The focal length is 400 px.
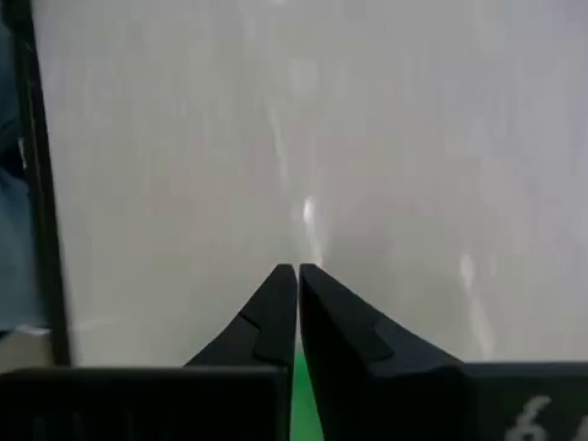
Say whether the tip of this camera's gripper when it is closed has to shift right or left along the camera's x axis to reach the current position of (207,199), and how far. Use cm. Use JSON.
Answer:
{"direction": "left", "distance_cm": 5.0}

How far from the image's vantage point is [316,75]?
8.49 inches

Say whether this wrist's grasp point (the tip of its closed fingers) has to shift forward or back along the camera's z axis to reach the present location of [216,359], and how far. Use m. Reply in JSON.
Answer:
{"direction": "back", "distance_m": 0.049}

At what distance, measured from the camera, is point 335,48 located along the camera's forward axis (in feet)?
0.71

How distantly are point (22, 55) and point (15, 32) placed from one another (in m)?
0.02

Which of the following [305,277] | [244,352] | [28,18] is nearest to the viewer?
[244,352]

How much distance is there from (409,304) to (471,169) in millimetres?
71

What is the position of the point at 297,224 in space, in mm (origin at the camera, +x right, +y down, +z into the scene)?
(1, 2, 207)

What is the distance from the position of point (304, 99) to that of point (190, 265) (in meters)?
0.11

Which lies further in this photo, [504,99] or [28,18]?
[28,18]

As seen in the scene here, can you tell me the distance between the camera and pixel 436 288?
0.19 m

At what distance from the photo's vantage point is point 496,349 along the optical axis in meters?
0.19

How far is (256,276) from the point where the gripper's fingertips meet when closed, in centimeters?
10.1

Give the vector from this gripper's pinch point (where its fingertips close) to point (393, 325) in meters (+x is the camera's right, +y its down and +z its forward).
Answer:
(0.015, 0.000, -0.034)

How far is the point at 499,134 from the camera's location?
199 millimetres

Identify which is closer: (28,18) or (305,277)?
(305,277)

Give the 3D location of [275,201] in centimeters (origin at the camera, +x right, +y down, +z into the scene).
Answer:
(-1.0, -1.0, 21.1)

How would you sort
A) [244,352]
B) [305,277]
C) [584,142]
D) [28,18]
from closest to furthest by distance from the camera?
[244,352] → [305,277] → [584,142] → [28,18]

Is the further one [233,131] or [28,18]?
[28,18]

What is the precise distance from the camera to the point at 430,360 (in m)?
0.06

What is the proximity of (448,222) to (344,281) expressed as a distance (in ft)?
0.19

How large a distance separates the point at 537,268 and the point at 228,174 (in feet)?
0.51

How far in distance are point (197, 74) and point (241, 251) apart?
10.5cm

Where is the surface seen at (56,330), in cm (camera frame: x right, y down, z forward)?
(-13.6, 6.3, 22.0)

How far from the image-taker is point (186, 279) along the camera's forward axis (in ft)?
0.70

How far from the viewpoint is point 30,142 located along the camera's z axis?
237 millimetres

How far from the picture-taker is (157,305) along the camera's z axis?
0.699 feet
